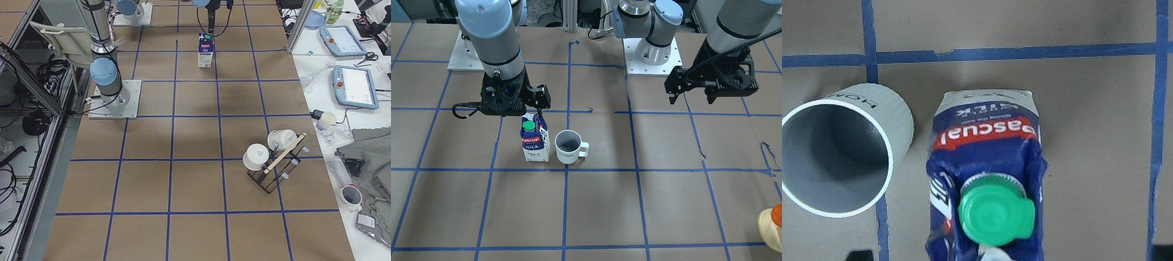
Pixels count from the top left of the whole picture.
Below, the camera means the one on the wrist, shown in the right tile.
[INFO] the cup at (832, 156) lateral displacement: 5.3in to the left
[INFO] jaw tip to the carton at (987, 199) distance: 2.9in
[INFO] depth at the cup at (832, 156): 15.3in
